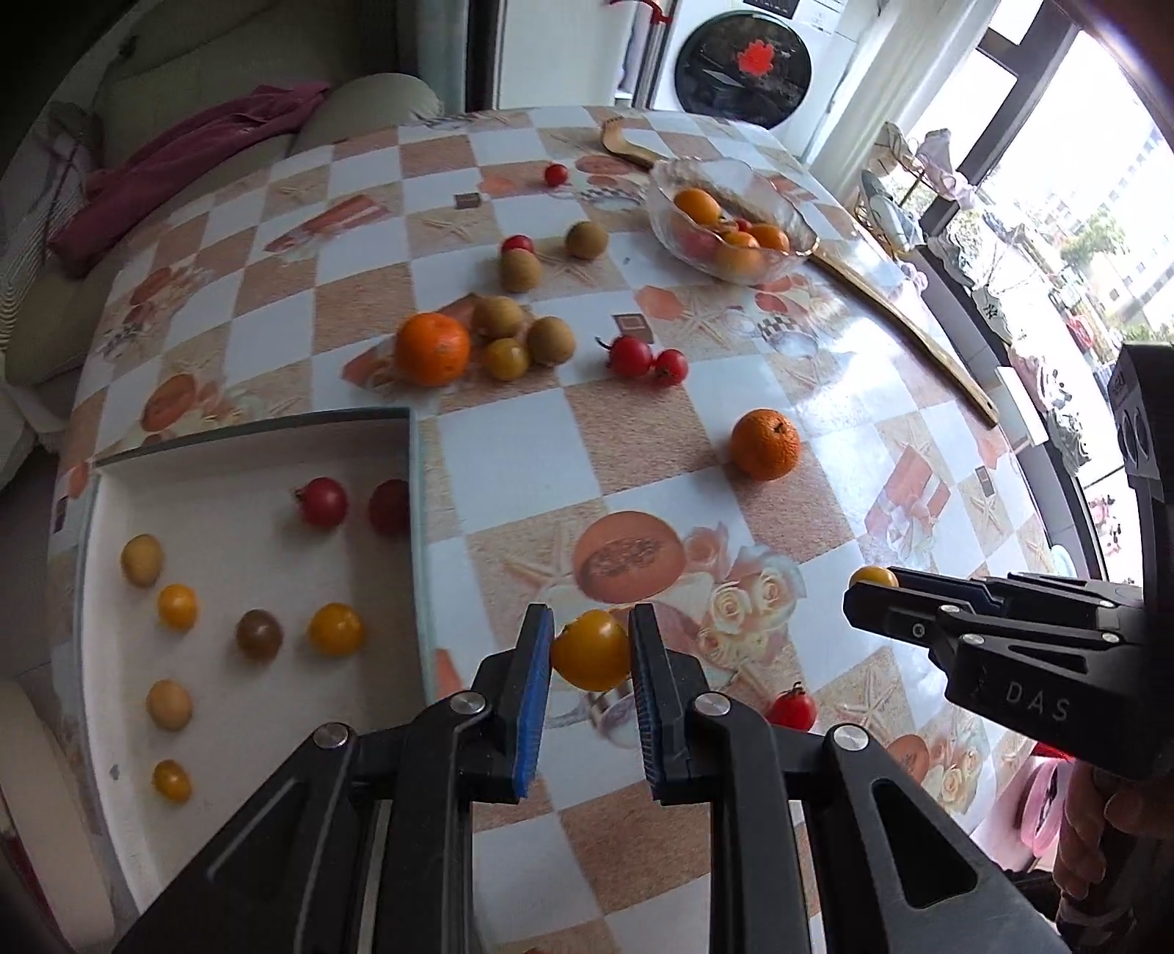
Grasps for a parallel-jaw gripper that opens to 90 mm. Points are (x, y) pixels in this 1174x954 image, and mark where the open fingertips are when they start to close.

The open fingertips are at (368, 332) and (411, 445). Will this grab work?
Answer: No

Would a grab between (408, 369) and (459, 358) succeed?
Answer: No

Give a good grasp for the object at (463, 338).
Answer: [[378, 379], [490, 349]]

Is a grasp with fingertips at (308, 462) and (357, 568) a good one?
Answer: No

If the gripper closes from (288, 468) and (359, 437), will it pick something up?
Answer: No

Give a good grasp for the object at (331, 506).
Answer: [[302, 548], [362, 475]]

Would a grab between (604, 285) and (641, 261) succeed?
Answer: No

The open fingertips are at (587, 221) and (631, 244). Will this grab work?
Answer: No

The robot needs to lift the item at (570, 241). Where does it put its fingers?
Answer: [[562, 236], [609, 261]]

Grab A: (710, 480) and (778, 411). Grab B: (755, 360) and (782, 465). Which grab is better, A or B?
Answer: A

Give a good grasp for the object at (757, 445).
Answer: [[717, 415], [792, 495]]

